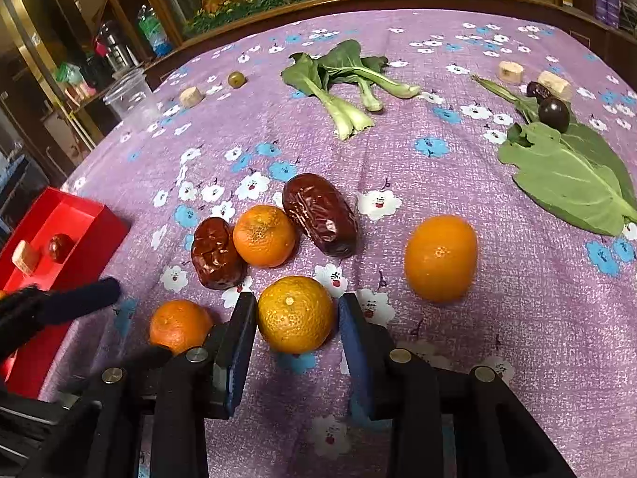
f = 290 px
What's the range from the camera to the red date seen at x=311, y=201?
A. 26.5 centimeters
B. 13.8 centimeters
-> B.
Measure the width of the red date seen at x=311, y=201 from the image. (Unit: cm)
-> 2.5 centimeters.
